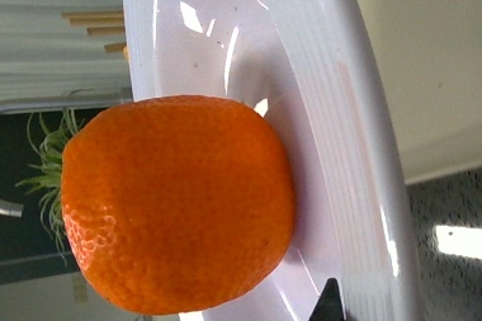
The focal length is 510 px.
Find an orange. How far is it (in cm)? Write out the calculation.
Location: (179, 199)
Endpoints: (63, 220), (292, 187)
Span in the image = √((292 - 63)² + (220 - 187)²) = 231 px
True span ≈ 6.5 cm
Depth = focal length · true span / span in the image = 510 · 6.5 / 231 = 14.4 cm
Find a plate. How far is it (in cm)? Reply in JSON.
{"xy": [241, 8], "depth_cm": 15.8}
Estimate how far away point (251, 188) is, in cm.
14.4
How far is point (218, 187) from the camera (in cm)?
13.8
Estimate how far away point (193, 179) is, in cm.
13.5
